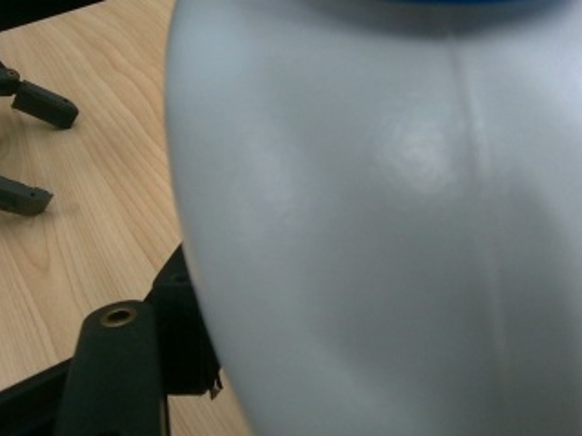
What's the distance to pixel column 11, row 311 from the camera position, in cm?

About 23.6cm.

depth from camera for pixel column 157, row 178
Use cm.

Roughly 29.0cm.

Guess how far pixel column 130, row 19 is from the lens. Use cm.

Roughly 41.6cm from the viewpoint.

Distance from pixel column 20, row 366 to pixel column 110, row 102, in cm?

Roughly 21.7cm.

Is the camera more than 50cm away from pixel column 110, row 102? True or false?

false

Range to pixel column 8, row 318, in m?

It's about 0.234m away.

